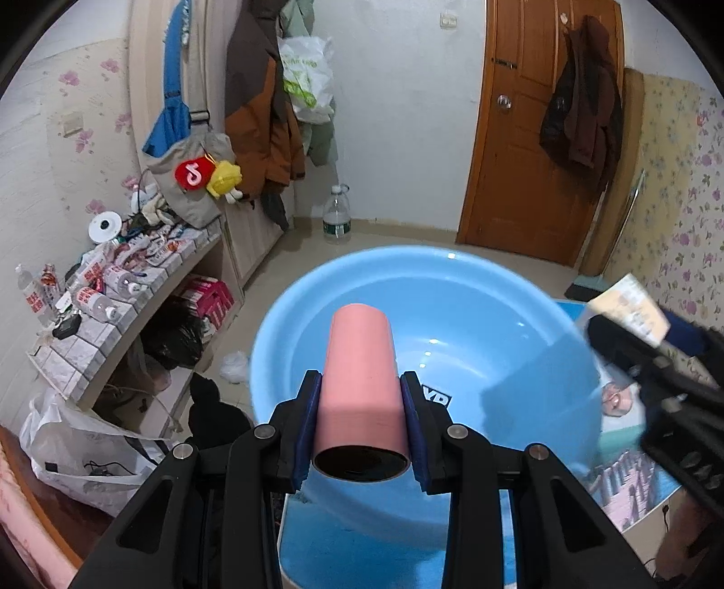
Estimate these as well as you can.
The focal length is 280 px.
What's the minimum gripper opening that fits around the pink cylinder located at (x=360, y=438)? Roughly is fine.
approx. 32 millimeters
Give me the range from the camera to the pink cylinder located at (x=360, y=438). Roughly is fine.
approx. 85 millimeters
